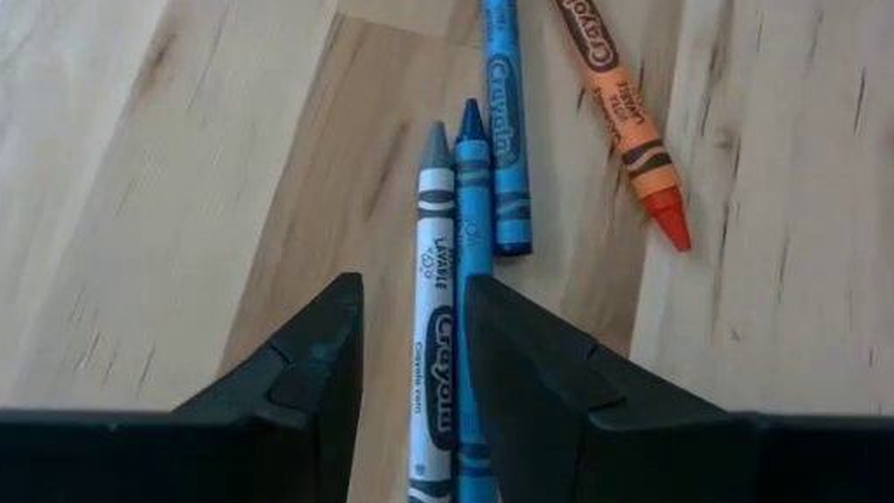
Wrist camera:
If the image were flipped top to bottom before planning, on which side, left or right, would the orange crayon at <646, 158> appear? right
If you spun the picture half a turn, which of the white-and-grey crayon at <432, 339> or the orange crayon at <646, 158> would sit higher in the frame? the white-and-grey crayon
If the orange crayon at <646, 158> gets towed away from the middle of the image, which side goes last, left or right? left
